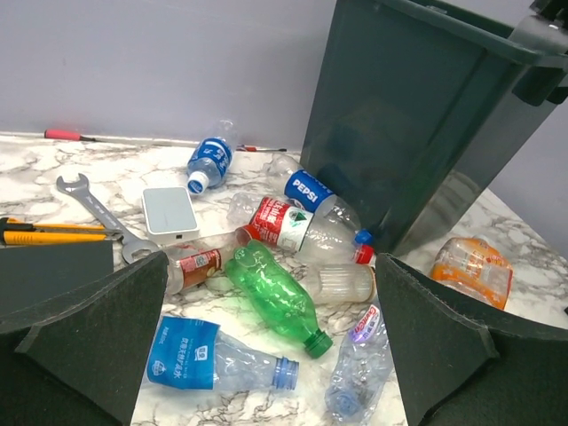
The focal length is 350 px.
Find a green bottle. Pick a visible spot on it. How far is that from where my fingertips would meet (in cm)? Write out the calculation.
Where the fingertips would meet: at (271, 261), depth: about 14.9 cm
Green bottle: at (280, 301), depth: about 40.4 cm
Forward = object depth - fingertip depth = 40.4 - 14.9 = 25.5 cm
Right of the fingertips: about 0.0 cm
Down from the fingertips: about 7.8 cm
Total distance = sqrt(forward^2 + right^2 + down^2) = sqrt(25.5^2 + 0.0^2 + 7.8^2) = 26.7 cm
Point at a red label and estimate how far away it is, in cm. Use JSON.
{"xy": [198, 266], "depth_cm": 40.9}
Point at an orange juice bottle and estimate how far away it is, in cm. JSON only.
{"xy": [470, 266], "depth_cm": 51.8}
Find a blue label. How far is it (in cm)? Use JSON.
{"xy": [182, 354], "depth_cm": 33.9}
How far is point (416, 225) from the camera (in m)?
0.52
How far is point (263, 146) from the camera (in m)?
0.78
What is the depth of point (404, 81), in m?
0.44
